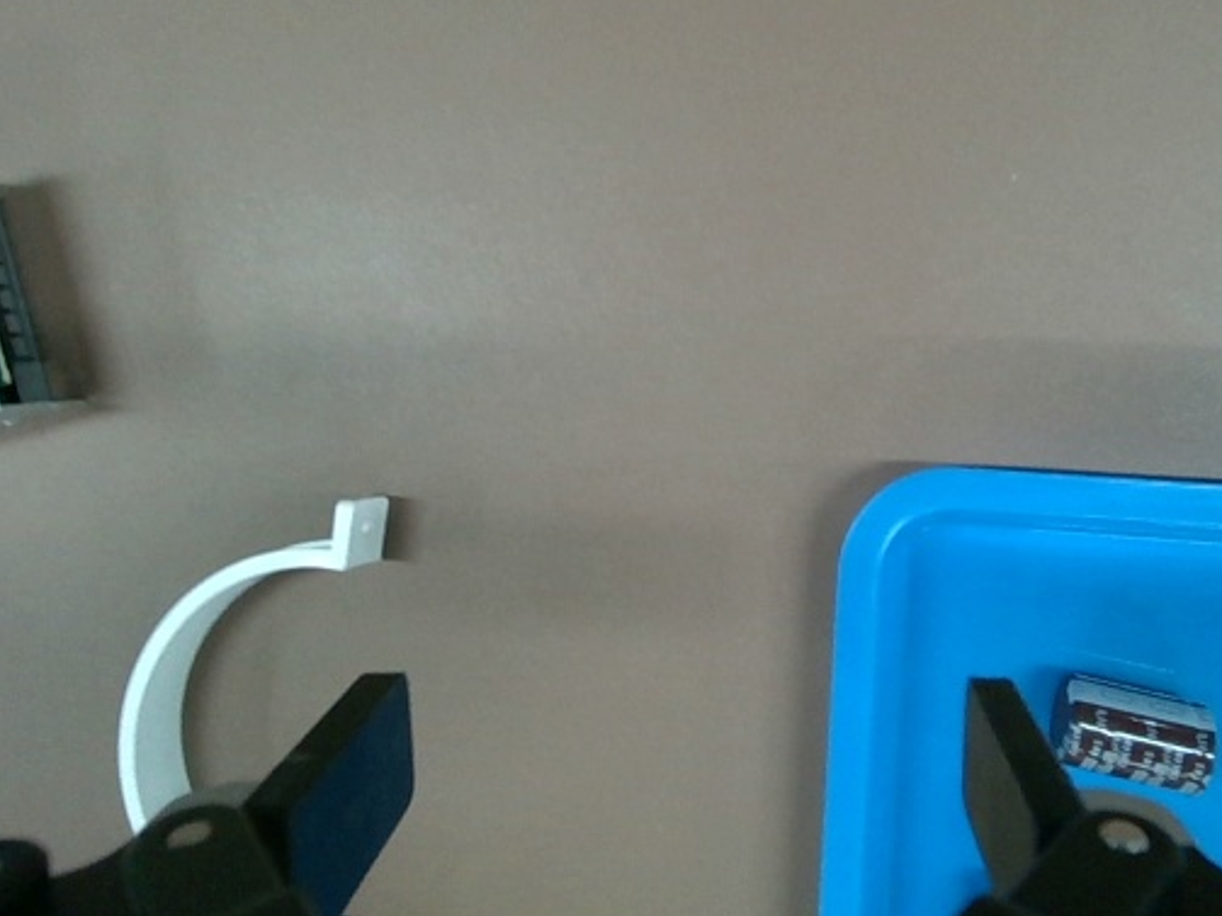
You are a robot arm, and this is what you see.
The gripper is over the brown electrolytic capacitor @ (1145,737) and must go to the white curved bracket @ (151,764). Which way across the image should it move, right or left? -> left
Scanning the image like a line of Arabic text, which would you come to first, the brown electrolytic capacitor @ (1145,737) or the white curved bracket @ (151,764)? -> the brown electrolytic capacitor
